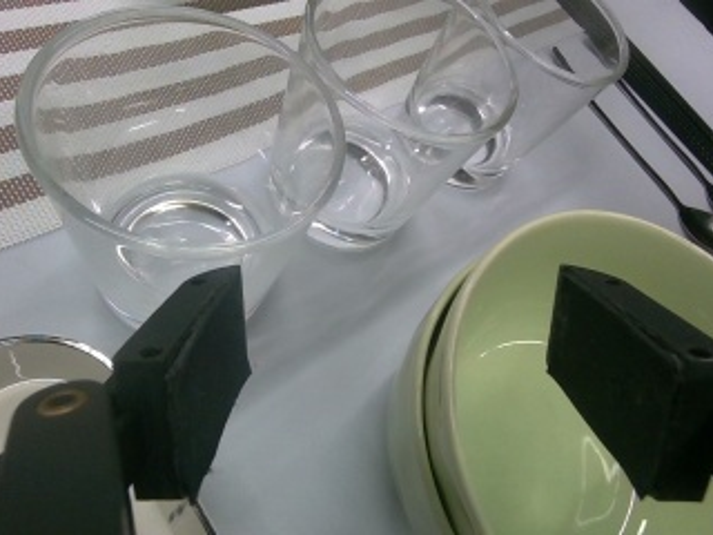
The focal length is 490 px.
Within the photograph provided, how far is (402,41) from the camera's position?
280 millimetres

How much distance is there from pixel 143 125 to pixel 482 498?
171 millimetres

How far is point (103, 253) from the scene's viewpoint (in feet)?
0.37

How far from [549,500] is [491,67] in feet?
0.51

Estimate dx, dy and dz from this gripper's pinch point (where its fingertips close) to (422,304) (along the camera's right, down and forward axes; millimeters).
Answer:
(21, 9, 101)

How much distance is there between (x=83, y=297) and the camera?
0.17 meters

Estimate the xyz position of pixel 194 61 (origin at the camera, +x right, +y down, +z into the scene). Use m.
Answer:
(-0.047, -0.060, 0.139)

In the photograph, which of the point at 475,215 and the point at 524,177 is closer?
the point at 475,215

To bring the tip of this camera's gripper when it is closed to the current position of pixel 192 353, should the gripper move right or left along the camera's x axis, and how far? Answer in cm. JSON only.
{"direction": "left", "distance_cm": 3.3}

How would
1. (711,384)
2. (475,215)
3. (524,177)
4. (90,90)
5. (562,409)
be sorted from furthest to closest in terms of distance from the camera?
(524,177) → (475,215) → (562,409) → (90,90) → (711,384)

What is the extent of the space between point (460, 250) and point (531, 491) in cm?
10.9

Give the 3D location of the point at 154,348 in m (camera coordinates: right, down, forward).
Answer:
(-0.029, 0.012, 0.069)

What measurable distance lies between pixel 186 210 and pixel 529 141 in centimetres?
15.6

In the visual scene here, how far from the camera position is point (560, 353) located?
0.10m

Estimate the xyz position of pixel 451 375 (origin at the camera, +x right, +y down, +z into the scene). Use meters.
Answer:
(0.022, 0.025, 0.112)

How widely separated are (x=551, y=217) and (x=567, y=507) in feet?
0.35

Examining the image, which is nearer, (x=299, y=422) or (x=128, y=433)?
(x=128, y=433)

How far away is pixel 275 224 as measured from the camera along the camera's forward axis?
19.5cm

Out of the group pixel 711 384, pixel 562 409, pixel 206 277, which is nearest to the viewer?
pixel 711 384

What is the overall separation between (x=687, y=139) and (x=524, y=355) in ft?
0.90

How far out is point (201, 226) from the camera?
18.9 centimetres

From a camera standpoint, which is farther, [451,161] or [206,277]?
[451,161]

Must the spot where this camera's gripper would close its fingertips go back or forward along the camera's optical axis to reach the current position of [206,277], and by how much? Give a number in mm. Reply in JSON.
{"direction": "back", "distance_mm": 19}

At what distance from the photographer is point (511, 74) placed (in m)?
0.16

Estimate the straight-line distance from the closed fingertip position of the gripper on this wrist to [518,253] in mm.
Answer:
49

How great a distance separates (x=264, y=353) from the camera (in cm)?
18.2

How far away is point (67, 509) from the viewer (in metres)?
0.05
